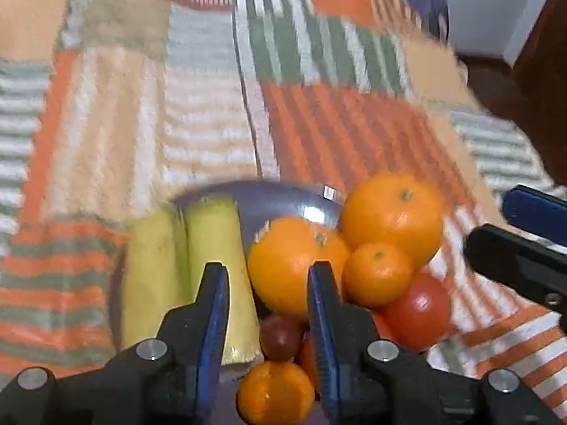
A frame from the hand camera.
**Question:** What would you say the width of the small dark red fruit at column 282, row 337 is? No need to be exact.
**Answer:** 21 millimetres

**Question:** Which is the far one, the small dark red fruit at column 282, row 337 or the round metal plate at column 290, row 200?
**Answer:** The round metal plate

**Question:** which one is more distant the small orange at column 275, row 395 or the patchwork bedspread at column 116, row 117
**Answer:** The patchwork bedspread

